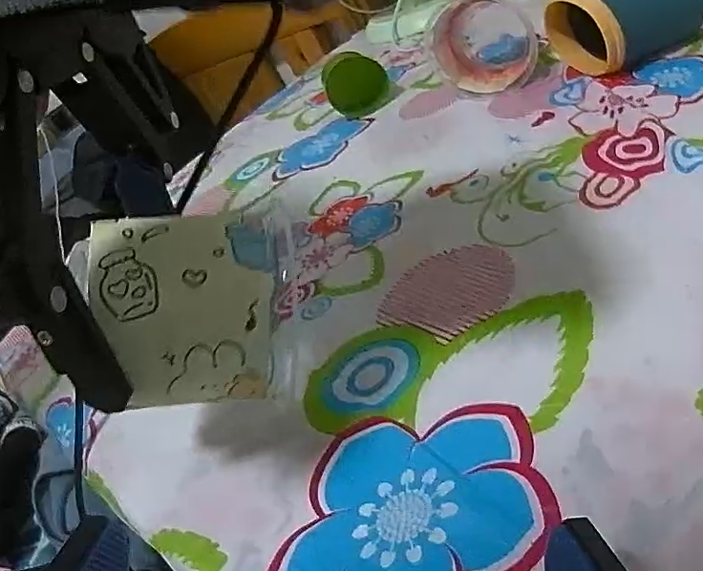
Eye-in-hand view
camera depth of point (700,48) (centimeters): 32.4
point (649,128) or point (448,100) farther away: point (448,100)
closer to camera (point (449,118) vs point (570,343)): point (570,343)
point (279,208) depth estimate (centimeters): 39.4
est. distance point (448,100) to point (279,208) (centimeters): 14.8
